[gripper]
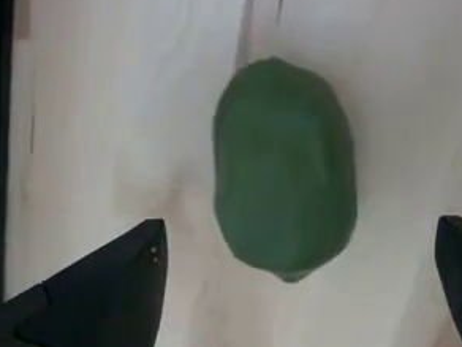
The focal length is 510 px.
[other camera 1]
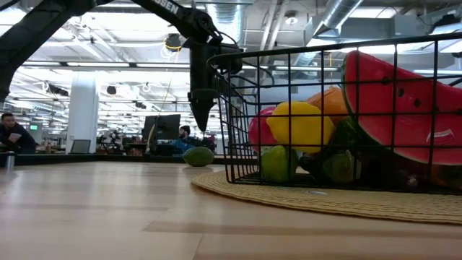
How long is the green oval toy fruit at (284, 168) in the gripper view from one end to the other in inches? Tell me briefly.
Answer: Around 2.9 inches, longest side.
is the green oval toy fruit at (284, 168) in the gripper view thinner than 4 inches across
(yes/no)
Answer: Yes.
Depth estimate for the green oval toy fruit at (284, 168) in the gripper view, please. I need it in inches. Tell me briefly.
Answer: The green oval toy fruit at (284, 168) in the gripper view sits about 6.1 inches away.
